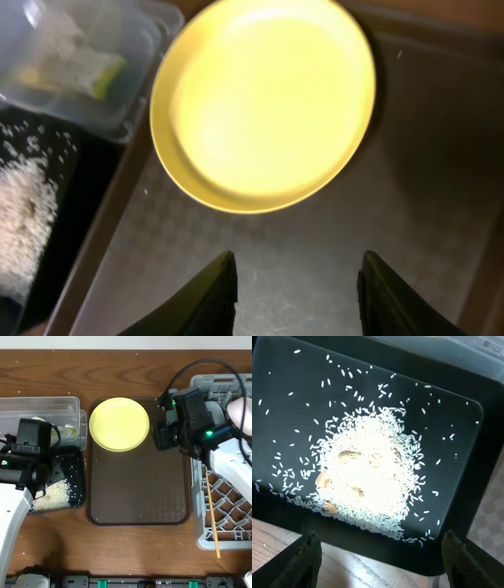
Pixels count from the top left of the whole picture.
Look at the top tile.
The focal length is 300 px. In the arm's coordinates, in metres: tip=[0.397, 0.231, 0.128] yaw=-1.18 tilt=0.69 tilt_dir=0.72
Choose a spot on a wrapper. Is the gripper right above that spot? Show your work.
Wrapper: at (97, 69)
Spot straight below the gripper: (342, 252)
Gap right in the picture ~ -0.209 m
Gap up in the picture ~ 0.155 m
Picture right, in the arm's axes = (cos(yaw), sin(yaw)) = (cos(-1.18), sin(-1.18)) = (0.381, -0.925)
Picture up, in the arm's axes = (-sin(yaw), cos(yaw)) = (0.925, 0.381)
Move = gap right * picture right + gap up * picture up = -0.209 * (0.381, -0.925) + 0.155 * (0.925, 0.381) = (0.064, 0.252) m
New position = tip + move = (0.397, 0.231) + (0.064, 0.252) = (0.461, 0.483) m
Length of the move = sqrt(0.064**2 + 0.252**2) = 0.260 m
Lined up (within 0.02 m)? 0.260 >= 0.02, so no
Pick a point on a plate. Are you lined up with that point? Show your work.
Plate: at (265, 98)
Spot straight below the gripper: (342, 252)
Gap right in the picture ~ -0.059 m
Gap up in the picture ~ 0.122 m
Picture right, in the arm's axes = (cos(yaw), sin(yaw)) = (cos(-1.18), sin(-1.18)) = (0.381, -0.925)
Picture up, in the arm's axes = (-sin(yaw), cos(yaw)) = (0.925, 0.381)
Move = gap right * picture right + gap up * picture up = -0.059 * (0.381, -0.925) + 0.122 * (0.925, 0.381) = (0.090, 0.101) m
New position = tip + move = (0.397, 0.231) + (0.090, 0.101) = (0.487, 0.332) m
Length of the move = sqrt(0.090**2 + 0.101**2) = 0.135 m
Lined up (within 0.02 m)? 0.135 >= 0.02, so no
